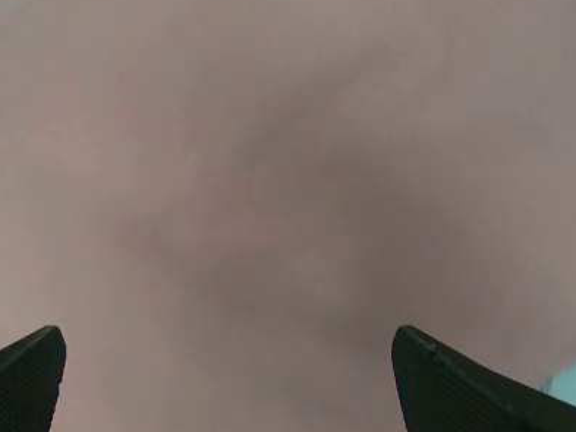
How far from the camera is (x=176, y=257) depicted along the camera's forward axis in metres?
0.234

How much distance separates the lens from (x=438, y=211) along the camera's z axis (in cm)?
21.6

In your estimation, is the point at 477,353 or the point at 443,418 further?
the point at 477,353

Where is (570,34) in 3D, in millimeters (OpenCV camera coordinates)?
(94, -60, 208)

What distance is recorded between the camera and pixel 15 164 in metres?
0.247

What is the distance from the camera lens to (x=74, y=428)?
0.801 feet

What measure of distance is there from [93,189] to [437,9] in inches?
5.92

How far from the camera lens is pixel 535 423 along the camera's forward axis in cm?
8.5

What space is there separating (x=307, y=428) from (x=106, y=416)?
0.089 meters

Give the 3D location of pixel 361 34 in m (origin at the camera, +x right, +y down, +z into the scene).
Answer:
(0.026, -0.066, 0.220)

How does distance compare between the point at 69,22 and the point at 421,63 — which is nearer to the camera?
the point at 421,63

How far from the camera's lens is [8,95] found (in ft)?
0.809

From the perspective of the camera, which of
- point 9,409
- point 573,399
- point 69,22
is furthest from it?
point 69,22

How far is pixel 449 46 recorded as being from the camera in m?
0.215

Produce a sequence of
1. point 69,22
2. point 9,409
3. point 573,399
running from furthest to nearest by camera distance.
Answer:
1. point 69,22
2. point 573,399
3. point 9,409

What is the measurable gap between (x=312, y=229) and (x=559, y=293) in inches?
3.52

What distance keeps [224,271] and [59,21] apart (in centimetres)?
12.7

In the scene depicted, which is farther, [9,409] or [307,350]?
[307,350]

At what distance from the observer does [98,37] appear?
238 millimetres

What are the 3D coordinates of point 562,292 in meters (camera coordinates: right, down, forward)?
(0.095, 0.027, 0.209)

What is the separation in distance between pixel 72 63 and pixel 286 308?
136mm

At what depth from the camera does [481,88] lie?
0.698ft

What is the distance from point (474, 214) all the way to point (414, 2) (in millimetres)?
79
